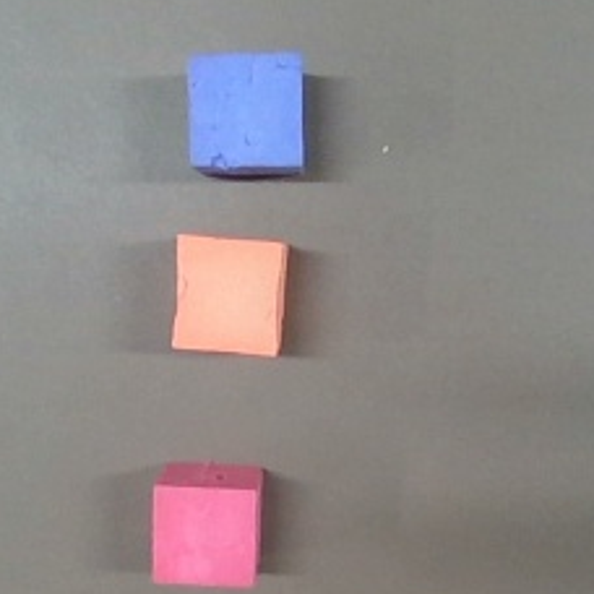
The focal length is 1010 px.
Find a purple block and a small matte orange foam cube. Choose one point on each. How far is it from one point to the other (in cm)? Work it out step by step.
Purple block: pixel (243, 92), depth ≈ 53.7 cm
Small matte orange foam cube: pixel (233, 280), depth ≈ 55.8 cm
Gap across the image ≈ 9.7 cm
Depth gap = 55.8 − 53.7 = 2.1 cm
Straight-line distance = √(gap across the image² + depth gap²) = √(9.7² + 2.1²) = 9.9 cm
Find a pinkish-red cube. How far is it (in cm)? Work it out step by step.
Pixel: (209, 506)
Edges: (203, 583), (209, 461)
Apparent size = √((209 − 203)² + (583 − 461)²) = 122 px
True size ≈ 7.6 cm
Depth = focal length × true size / apparent size = 1010 × 7.6 / 122 = 62.9 cm
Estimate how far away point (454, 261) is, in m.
0.61
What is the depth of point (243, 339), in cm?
56.3
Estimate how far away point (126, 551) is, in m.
0.65
